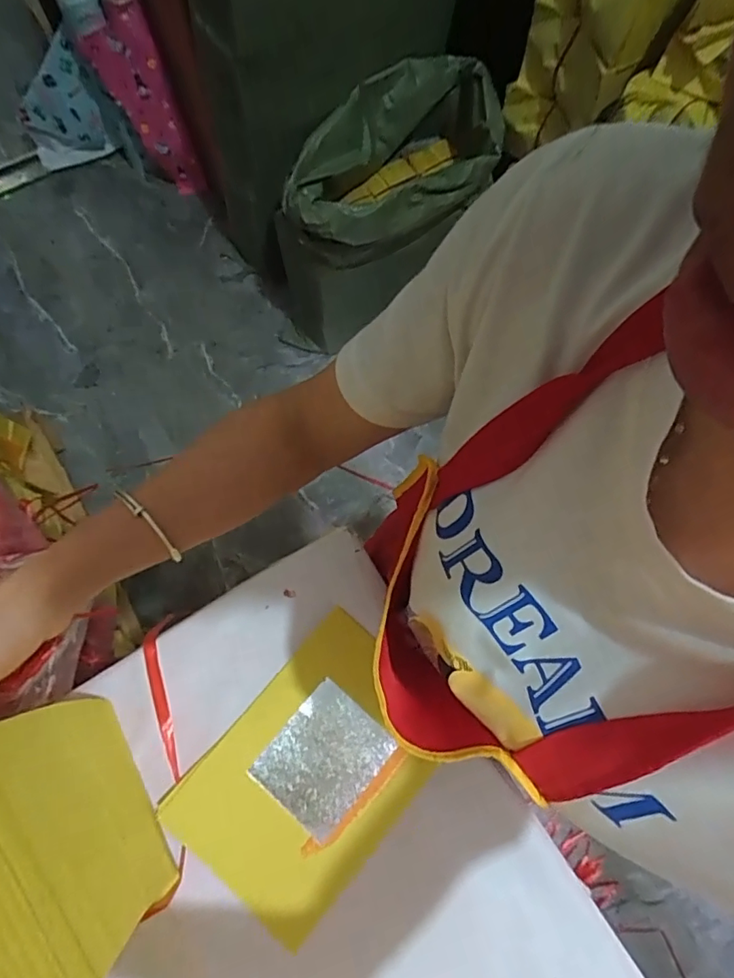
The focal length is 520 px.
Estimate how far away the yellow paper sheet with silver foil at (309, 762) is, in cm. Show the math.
Opposite edges: (370, 634), (182, 845)
Physical span: about 24.9 cm
Apparent span = sqrt((370 - 182)^2 + (845 - 634)^2) = 283 px
Depth = focal length * physical span / apparent span = 520 * 24.9 / 283 = 45.8 cm
